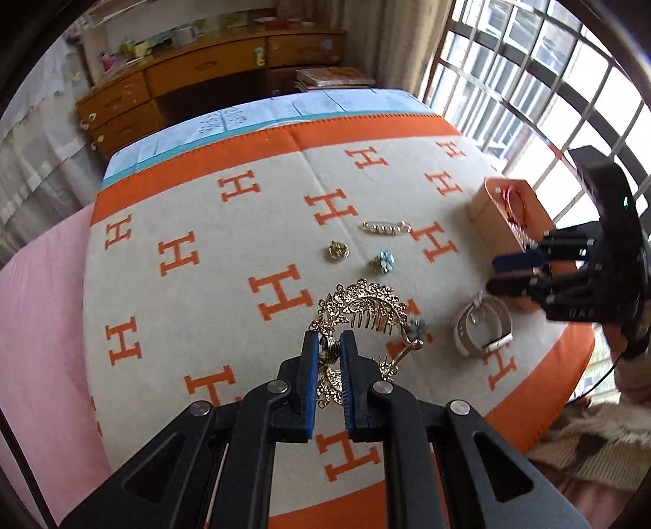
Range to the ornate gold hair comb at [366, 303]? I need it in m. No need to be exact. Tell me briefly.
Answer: 0.13 metres from the camera.
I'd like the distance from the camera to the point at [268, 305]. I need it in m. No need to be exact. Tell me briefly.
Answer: The depth is 0.21 metres.
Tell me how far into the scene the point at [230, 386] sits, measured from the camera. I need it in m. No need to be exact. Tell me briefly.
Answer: Estimated at 0.18 metres.
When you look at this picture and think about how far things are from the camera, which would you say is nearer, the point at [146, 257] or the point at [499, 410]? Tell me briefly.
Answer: The point at [499, 410].
